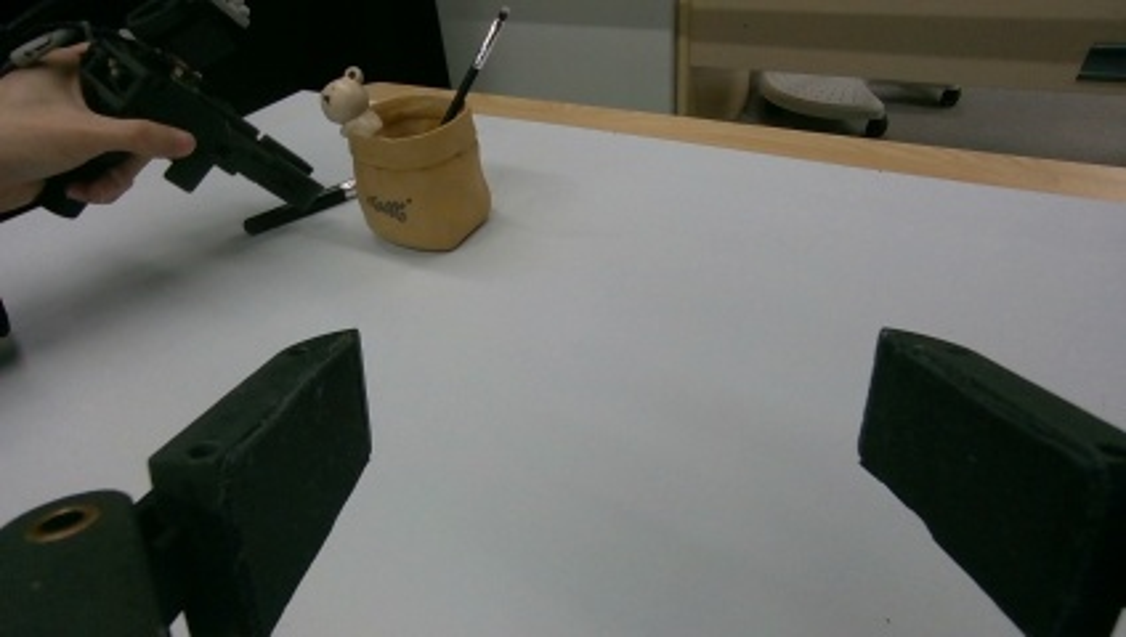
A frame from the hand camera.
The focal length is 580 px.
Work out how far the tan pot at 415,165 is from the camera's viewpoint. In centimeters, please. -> ~32.8 centimetres.
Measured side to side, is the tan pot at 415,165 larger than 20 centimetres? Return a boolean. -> False
